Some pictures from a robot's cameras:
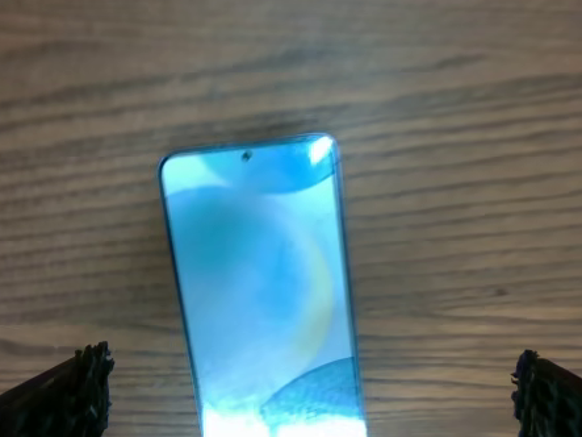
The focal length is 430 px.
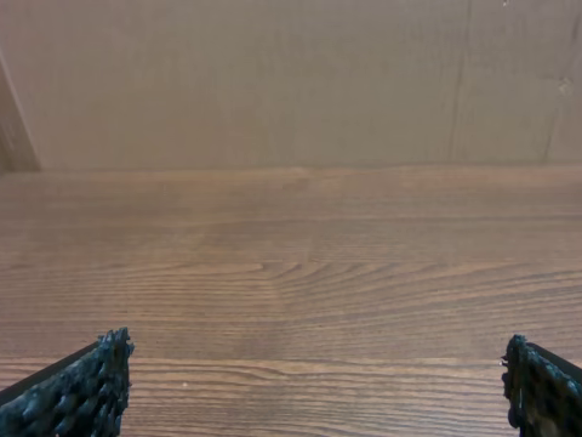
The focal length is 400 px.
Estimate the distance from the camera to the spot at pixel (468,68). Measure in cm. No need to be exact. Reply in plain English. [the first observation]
Estimated at 19 centimeters.
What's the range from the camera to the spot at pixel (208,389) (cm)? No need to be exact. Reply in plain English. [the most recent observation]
29 centimeters from the camera.
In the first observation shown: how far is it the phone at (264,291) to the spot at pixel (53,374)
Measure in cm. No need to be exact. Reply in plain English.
11 centimeters or so.
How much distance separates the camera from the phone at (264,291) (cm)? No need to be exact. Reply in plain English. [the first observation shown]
I'd estimate 19 centimeters.
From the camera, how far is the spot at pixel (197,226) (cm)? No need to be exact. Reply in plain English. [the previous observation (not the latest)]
Somewhere near 18 centimeters.
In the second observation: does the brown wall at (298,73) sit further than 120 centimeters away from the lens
No.
